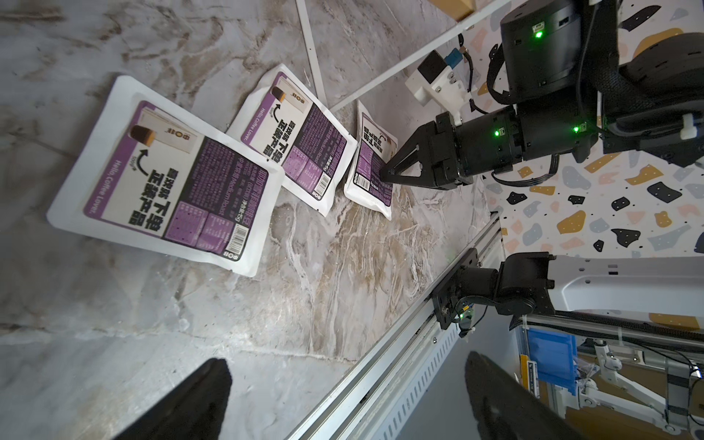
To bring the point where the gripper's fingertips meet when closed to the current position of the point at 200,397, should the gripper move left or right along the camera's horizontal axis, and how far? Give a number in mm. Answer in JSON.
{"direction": "left", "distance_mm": 45}

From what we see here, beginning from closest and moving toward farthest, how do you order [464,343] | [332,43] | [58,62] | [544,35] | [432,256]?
[58,62], [544,35], [332,43], [432,256], [464,343]

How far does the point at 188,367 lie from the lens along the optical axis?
0.18 m

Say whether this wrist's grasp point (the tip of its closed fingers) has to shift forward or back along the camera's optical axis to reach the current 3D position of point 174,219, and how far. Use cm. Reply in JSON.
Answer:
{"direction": "forward", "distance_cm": 7.6}

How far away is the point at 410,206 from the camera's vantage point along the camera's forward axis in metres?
0.39

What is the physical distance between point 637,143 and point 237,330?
34.8 cm

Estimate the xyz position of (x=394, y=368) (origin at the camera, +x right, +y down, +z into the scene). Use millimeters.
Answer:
(65, 180, 341)

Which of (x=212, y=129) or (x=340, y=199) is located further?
(x=340, y=199)

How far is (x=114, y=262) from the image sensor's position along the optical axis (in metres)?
0.16

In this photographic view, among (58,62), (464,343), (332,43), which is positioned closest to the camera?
(58,62)

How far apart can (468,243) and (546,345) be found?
21.54 inches

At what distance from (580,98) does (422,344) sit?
1.100ft

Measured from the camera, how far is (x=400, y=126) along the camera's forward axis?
15.15 inches

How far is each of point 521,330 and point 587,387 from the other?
533mm

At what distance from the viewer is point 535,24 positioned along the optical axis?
0.594 ft

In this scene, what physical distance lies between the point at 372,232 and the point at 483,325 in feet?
1.36

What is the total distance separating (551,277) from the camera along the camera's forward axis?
1.149ft

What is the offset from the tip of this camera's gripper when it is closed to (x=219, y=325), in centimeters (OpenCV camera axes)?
(-10.2, 2.2, 10.2)

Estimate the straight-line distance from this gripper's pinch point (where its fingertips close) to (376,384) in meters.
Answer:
0.26

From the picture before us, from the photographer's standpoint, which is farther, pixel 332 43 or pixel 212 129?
pixel 332 43

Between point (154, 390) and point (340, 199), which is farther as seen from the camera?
point (340, 199)

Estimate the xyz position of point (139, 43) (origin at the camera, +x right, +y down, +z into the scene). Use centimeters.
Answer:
(-14.6, -12.2, 17.3)

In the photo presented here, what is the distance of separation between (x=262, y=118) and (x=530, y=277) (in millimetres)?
411

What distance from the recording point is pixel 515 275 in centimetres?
38.3

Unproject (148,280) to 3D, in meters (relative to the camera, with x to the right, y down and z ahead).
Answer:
(-0.136, 0.033, 0.169)

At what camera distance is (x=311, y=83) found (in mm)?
273

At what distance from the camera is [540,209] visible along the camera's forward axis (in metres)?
0.61
